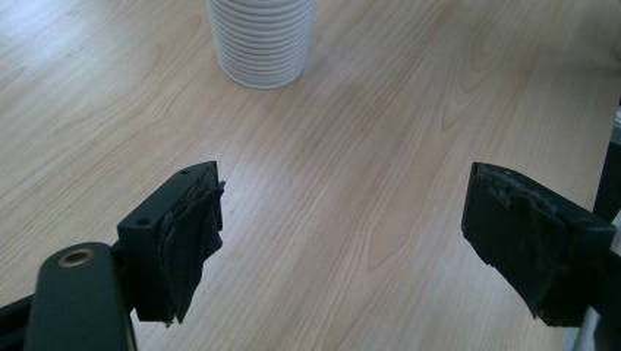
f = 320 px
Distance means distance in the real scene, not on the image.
Distance between the spot at x=116, y=15 and the spot at x=478, y=144 please
31.0 cm.
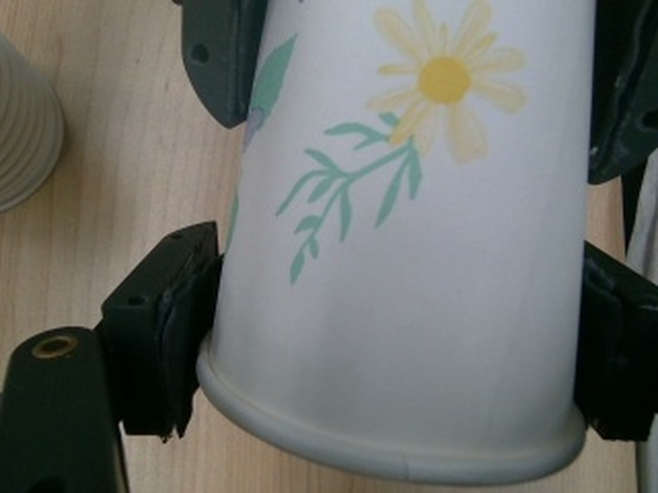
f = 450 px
Distance between the spot at x=531, y=356 and the spot at x=439, y=307 please
1.4 cm.
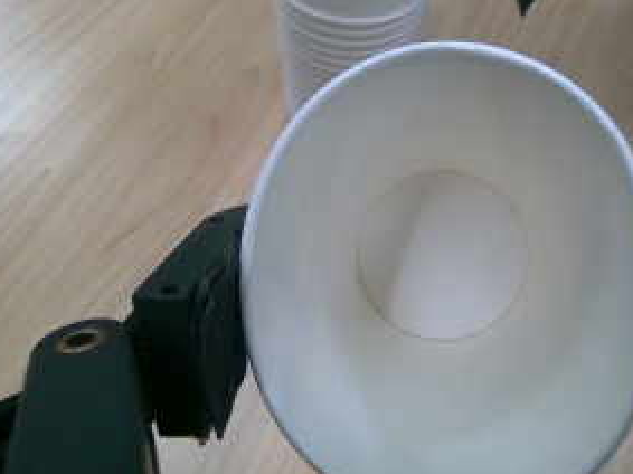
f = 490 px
Distance between the spot at x=19, y=10 and the spot at x=327, y=155 please
34.1 cm.
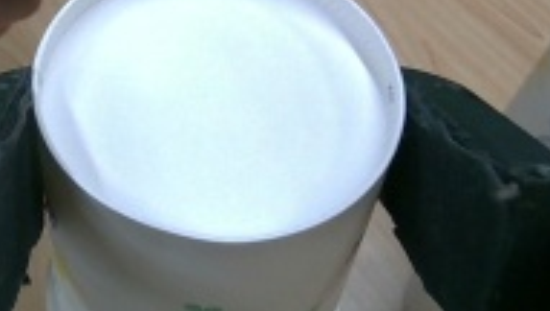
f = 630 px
Distance between the spot at x=217, y=306 and the spot at x=427, y=249 please
2.9 cm.
